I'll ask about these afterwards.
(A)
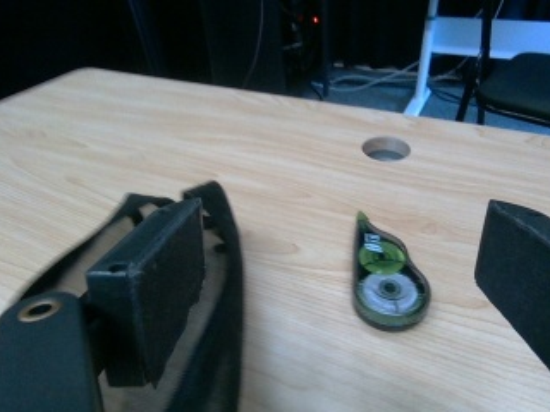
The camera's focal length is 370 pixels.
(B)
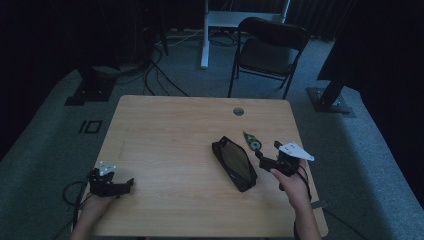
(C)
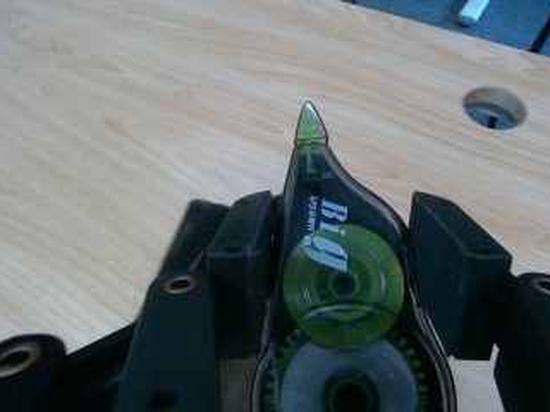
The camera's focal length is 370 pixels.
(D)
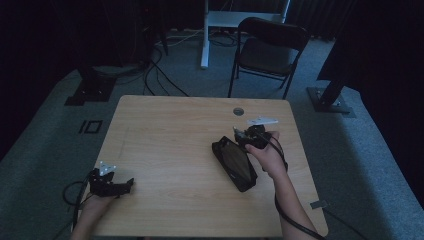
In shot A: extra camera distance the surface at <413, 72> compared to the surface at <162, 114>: 159.4 cm
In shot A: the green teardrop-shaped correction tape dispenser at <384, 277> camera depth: 23.7 cm
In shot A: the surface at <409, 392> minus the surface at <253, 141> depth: -22.2 cm
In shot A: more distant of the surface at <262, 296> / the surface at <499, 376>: the surface at <262, 296>
